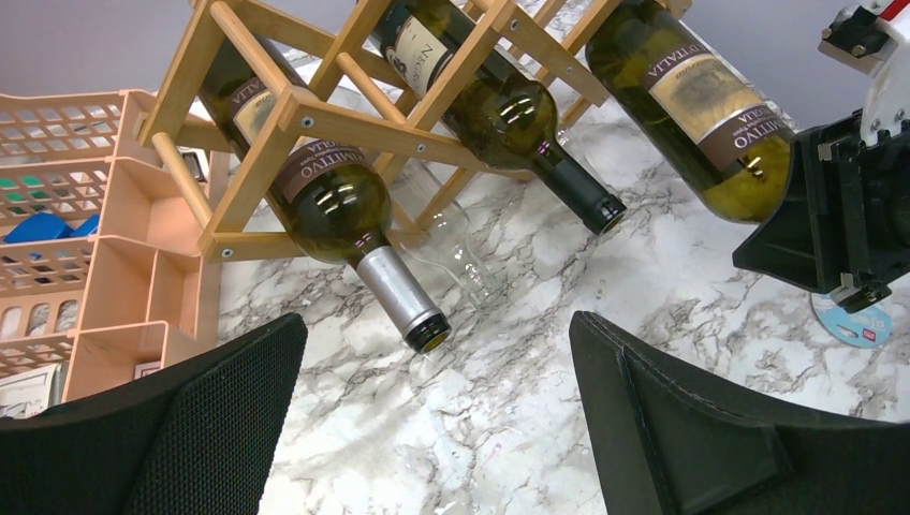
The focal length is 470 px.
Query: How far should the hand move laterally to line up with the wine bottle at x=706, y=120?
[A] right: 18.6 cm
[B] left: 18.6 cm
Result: [A] right: 18.6 cm
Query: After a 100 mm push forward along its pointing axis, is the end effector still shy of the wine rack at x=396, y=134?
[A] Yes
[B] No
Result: [A] Yes
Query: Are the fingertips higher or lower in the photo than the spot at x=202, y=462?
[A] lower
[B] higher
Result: [B] higher
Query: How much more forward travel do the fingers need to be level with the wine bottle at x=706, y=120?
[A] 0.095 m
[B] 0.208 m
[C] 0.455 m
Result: [B] 0.208 m
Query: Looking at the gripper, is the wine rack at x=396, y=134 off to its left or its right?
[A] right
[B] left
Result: [B] left
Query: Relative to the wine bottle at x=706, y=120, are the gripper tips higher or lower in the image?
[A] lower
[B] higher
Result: [A] lower
